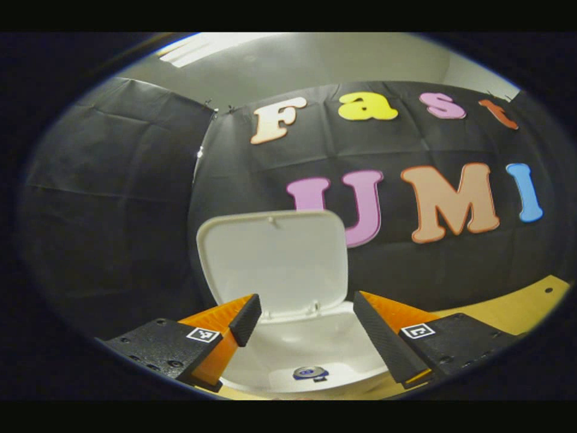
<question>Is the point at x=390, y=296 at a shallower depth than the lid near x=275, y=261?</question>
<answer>No.</answer>
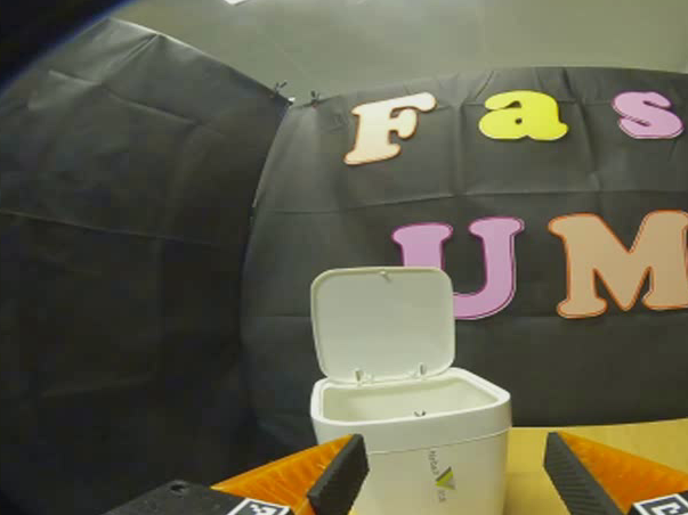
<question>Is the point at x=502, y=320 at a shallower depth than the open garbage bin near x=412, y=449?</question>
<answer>No.</answer>
